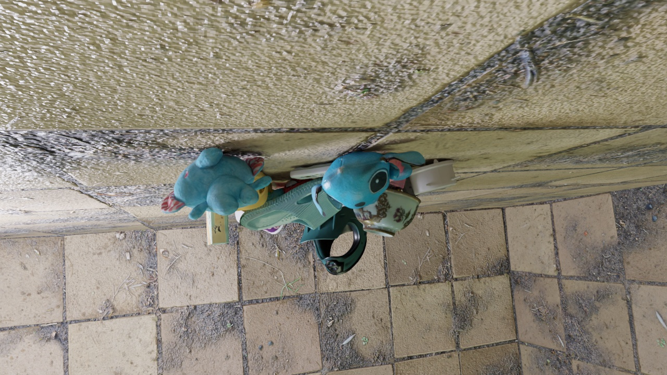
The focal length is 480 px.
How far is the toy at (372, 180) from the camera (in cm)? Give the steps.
Edges: (343, 206), (415, 151)
True size ~ 16.3 cm
Size in the image = sqrt((415 - 343)**2 + (206 - 151)**2) = 91 px
Distance = focal length * true size / size in the image = 480 * 16.3 / 91 = 86.0 cm
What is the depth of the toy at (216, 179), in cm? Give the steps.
Edges: (174, 183), (270, 183)
True size ~ 14.8 cm
Size in the image = 270 - 174 = 96 px
Distance = focal length * true size / size in the image = 480 * 14.8 / 96 = 74.0 cm
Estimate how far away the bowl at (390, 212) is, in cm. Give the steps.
Edges: (363, 229), (417, 197)
True size ~ 14.2 cm
Size in the image = sqrt((417 - 363)**2 + (229 - 197)**2) = 63 px
Distance = focal length * true size / size in the image = 480 * 14.2 / 63 = 108.2 cm
